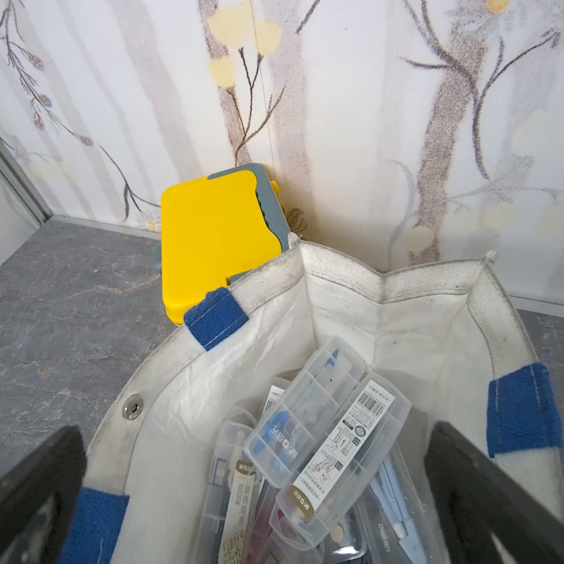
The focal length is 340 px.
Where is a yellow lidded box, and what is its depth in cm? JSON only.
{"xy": [217, 241], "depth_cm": 41.2}
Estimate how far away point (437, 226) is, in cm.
47.6
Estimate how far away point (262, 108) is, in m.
0.456
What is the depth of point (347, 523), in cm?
26.2
